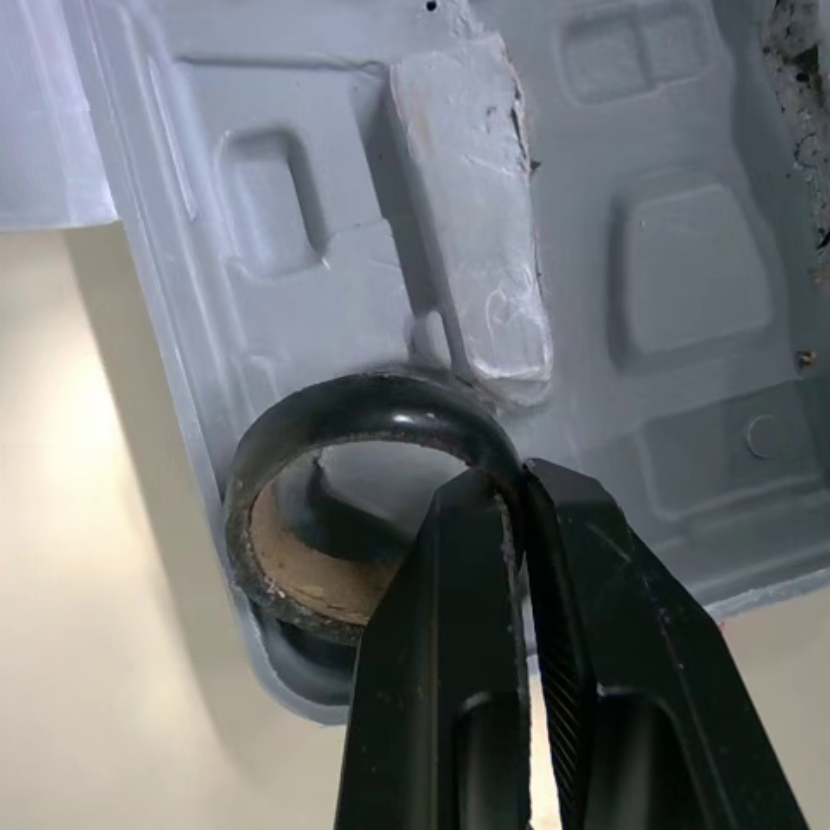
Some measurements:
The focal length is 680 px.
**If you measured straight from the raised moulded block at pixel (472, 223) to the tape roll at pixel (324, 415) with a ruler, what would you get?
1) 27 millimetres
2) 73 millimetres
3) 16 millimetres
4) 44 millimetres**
4

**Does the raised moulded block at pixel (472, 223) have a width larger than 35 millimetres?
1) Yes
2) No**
2

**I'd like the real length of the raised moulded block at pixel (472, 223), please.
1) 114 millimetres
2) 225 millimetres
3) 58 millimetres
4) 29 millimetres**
3

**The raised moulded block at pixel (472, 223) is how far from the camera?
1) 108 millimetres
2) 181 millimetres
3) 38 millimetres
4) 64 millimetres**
1

